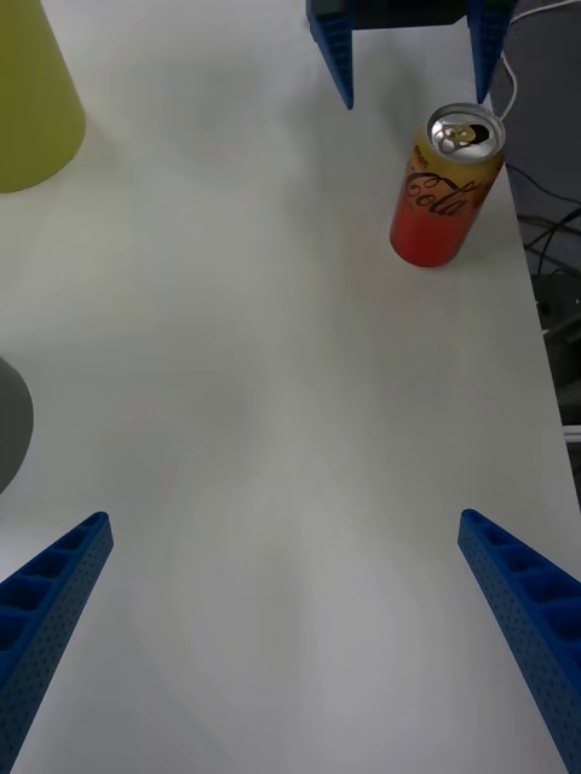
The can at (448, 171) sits 31.0 centimetres from the camera.
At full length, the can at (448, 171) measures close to 12.5 centimetres.
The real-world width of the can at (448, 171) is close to 5.9 centimetres.
